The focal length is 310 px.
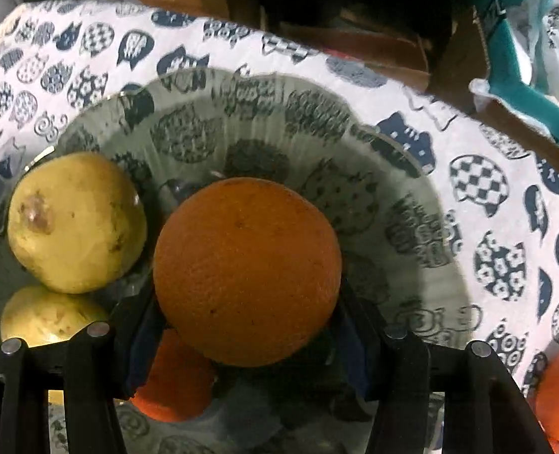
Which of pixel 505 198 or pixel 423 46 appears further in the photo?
pixel 423 46

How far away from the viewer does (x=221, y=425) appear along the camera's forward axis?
142 millimetres

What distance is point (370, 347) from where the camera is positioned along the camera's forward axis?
7.3 centimetres

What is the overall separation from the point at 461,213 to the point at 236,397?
15.3cm

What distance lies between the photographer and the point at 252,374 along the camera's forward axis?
0.489 feet

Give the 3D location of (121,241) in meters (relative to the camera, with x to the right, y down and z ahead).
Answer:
(-0.071, 0.008, 0.127)

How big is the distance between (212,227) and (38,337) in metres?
0.103

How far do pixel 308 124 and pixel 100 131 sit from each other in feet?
0.439

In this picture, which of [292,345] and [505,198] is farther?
[505,198]

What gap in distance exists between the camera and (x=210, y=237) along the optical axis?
0.278 ft

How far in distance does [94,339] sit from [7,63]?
348 millimetres

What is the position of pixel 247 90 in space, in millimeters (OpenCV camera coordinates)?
(-19, -83, 176)

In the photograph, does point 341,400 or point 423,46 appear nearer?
point 341,400

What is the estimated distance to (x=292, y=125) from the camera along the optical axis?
170mm

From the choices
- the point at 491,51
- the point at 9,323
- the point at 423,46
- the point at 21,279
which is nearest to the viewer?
the point at 9,323

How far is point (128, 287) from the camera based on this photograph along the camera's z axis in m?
0.164

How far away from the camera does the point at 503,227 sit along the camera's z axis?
14.1 cm

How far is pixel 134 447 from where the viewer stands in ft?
0.453

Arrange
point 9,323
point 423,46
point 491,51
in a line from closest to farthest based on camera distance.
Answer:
point 9,323
point 491,51
point 423,46

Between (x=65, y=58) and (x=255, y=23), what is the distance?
1.814 feet

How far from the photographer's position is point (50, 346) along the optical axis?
64 millimetres

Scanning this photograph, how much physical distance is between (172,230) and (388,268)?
0.339 feet

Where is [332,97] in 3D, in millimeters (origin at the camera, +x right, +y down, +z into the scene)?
(32, -74, 166)
